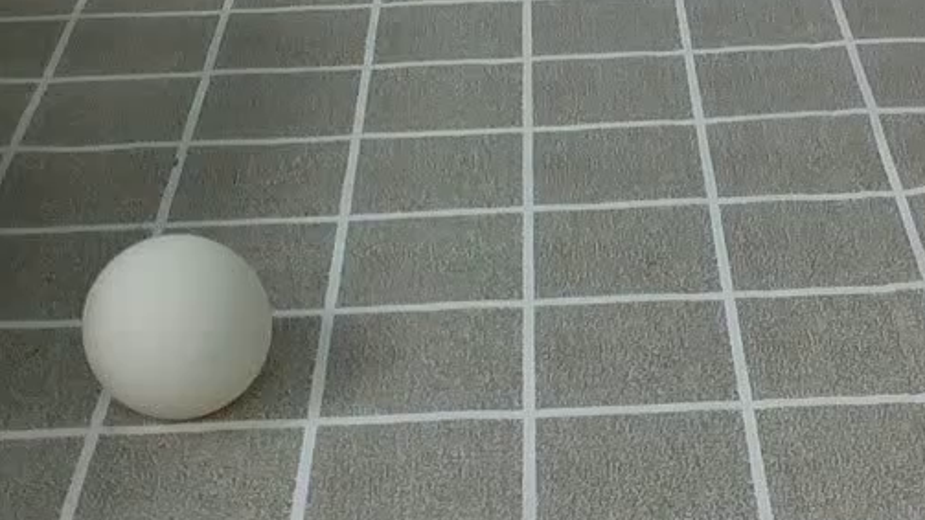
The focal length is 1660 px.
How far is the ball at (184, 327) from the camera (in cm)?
35.3
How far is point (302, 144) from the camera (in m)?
0.47
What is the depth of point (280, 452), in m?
0.36
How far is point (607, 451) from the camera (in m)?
0.36
